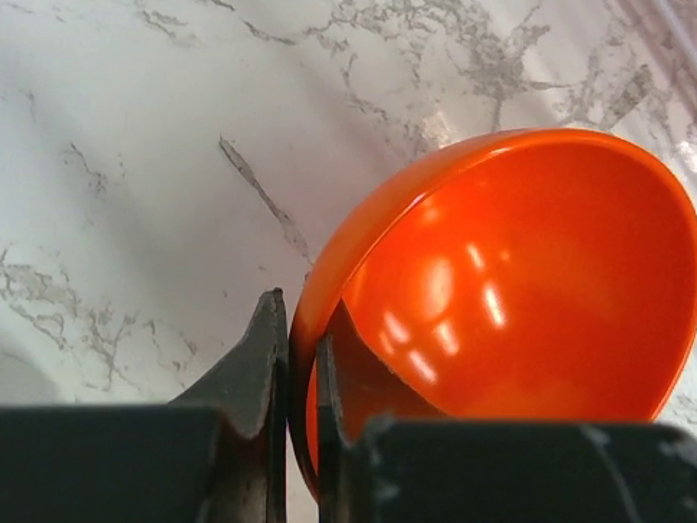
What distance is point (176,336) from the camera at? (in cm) approximately 19.5 cm
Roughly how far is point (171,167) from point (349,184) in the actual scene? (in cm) approximately 6.0 cm
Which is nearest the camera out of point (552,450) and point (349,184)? point (552,450)
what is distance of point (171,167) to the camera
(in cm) approximately 18.2 cm
